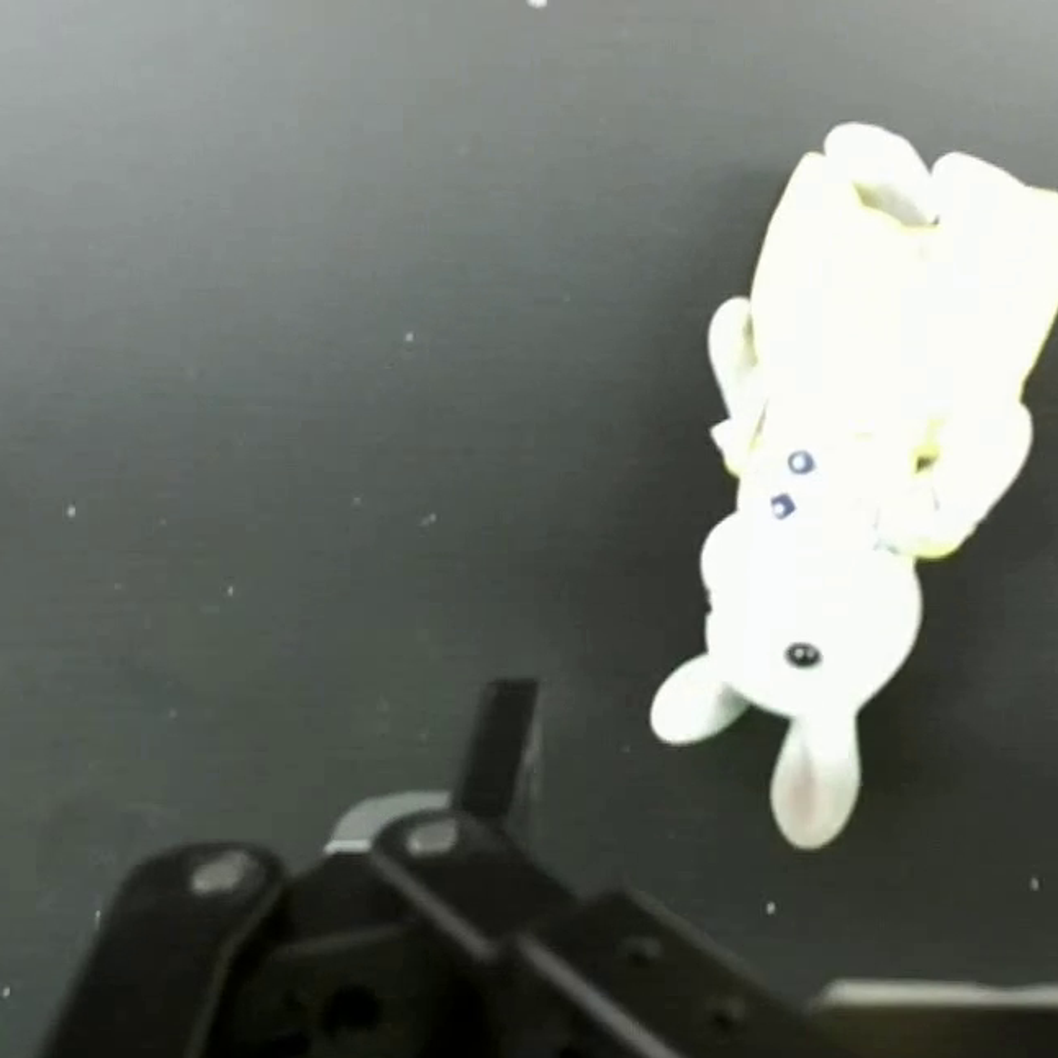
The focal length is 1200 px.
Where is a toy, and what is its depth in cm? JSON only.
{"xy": [836, 541], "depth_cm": 15.8}
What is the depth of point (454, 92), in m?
0.174
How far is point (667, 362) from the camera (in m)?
0.184
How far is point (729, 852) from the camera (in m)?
0.213
